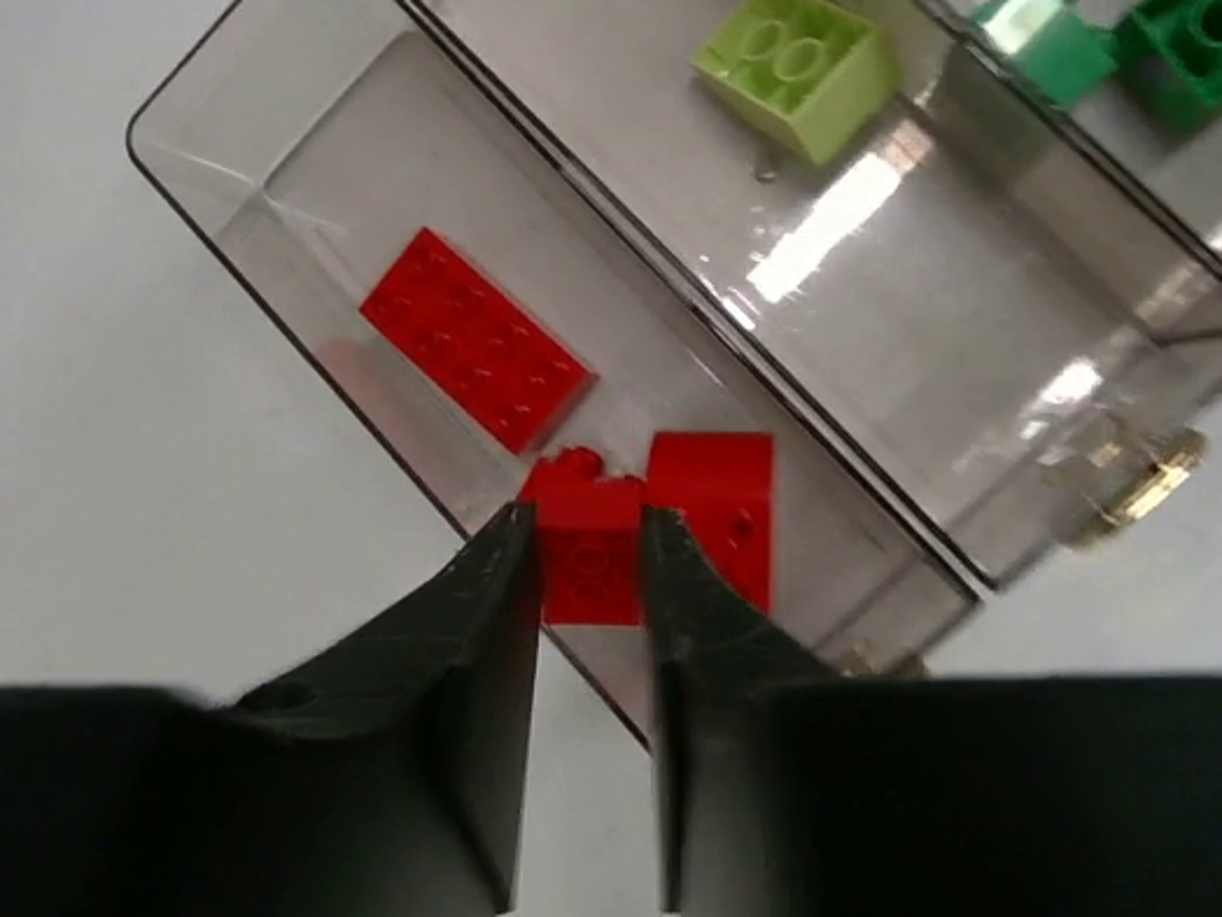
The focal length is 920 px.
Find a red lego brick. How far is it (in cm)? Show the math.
Pixel: (432, 306)
Edge pixels: (392, 266), (559, 420)
Apparent size = sqrt((559 - 392)^2 + (420 - 266)^2) = 227 px
True size ≈ 6.5 cm
Depth = focal length * true size / apparent size = 920 * 6.5 / 227 = 26.3 cm
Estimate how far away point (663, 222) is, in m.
0.265
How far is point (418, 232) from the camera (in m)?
0.279
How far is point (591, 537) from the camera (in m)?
0.143
